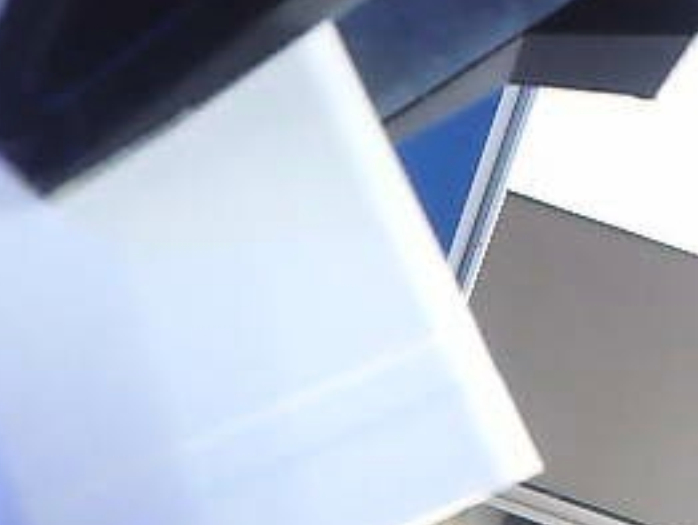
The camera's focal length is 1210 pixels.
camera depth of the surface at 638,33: 16.7 cm
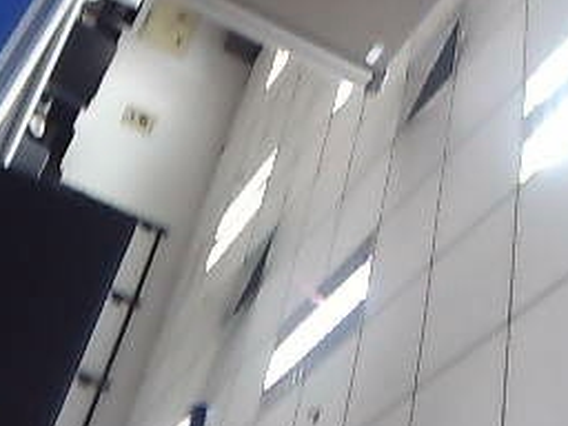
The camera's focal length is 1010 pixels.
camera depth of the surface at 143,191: 693.2 cm
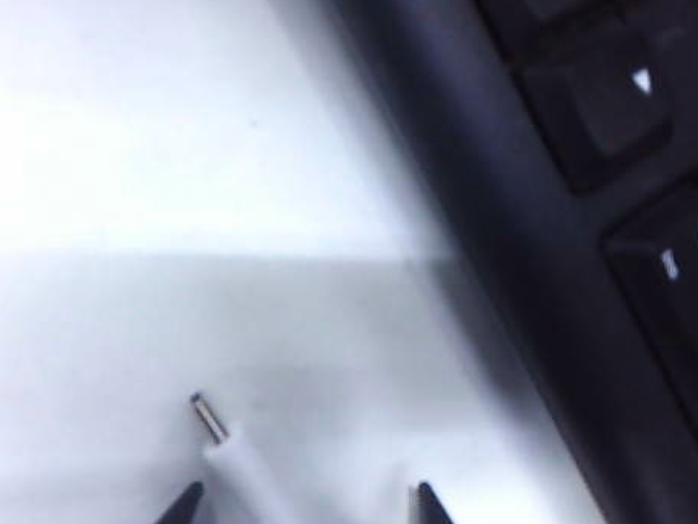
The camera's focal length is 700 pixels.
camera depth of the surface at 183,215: 10.2 cm
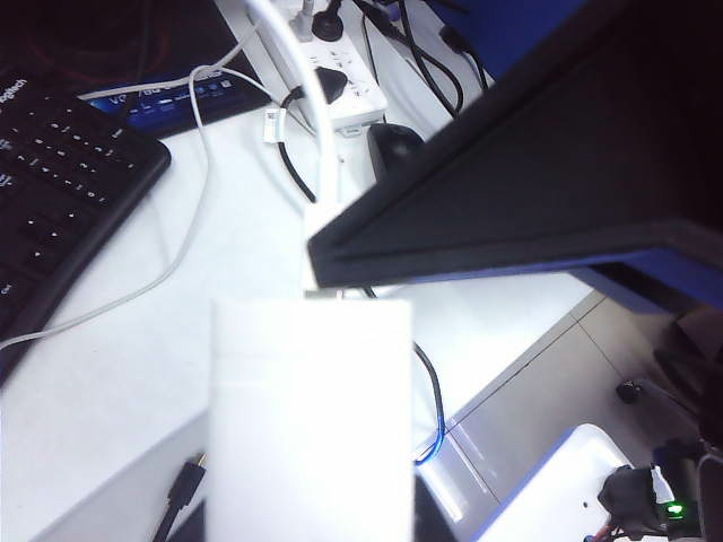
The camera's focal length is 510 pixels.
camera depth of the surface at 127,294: 41.1 cm
